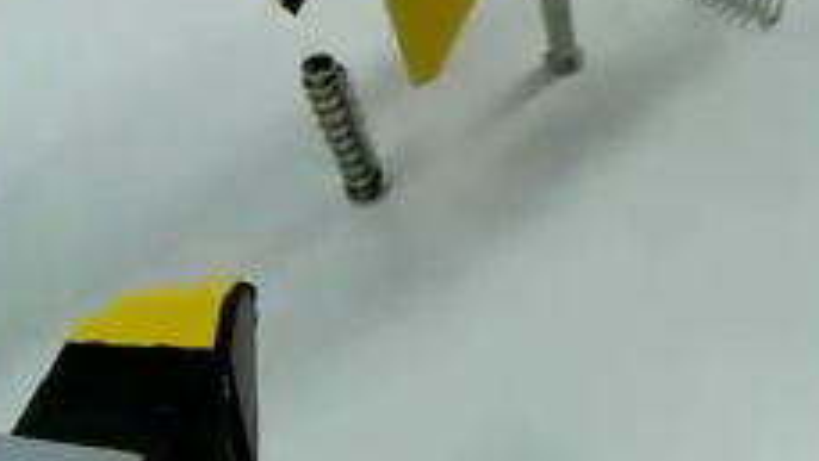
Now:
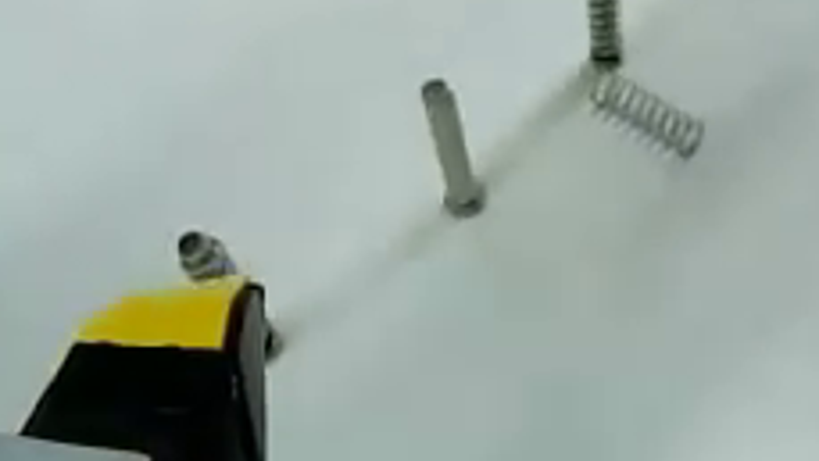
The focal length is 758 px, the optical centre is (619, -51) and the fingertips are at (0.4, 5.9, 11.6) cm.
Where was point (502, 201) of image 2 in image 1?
[596, 65]
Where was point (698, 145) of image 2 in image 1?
[780, 14]
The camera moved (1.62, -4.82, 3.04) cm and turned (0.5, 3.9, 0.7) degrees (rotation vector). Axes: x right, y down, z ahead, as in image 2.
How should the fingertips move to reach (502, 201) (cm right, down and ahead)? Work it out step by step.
Match in image 1: (596, 65)
Lens distortion: too large to triangulate
Depth by eye ≈ 27.8 cm
Right of the camera ≈ -4.5 cm
Down from the camera ≈ 9.7 cm
Offset = (right, down, depth) - fingertips = (-4.5, 9.7, 27.8) - (0.4, 5.9, 11.6) = (-4.9, 3.8, 16.2) cm
If I closed now, would that point be between the fingertips? no
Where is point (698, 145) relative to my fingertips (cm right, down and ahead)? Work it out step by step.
Match in image 1: (780, 14)
Lens distortion: small
Corrected for the turn = (780, 14) rotated by (-0.5, -3.9, -0.7) degrees = (728, 18)
Disparity in y = 18 - 145 = -127 px
Pixels from centre = 18 - (-51) = 69 px
Depth = (focal length · move down - pixels from centre · move ahead) / disparity = (758 · (-4.82) - 69 · 3.04) / (-127) = (-3653.56 - 209.76) / (-127) = -3863.32 / (-127) = 30.4 cm
Right of the camera ≈ 3.2 cm
Down from the camera ≈ 8.1 cm
Offset = (right, down, depth) - fingertips = (3.2, 8.1, 30.4) - (0.4, 5.9, 11.6) = (2.8, 2.2, 18.8) cm
If I closed now, would that point be between the fingertips? no
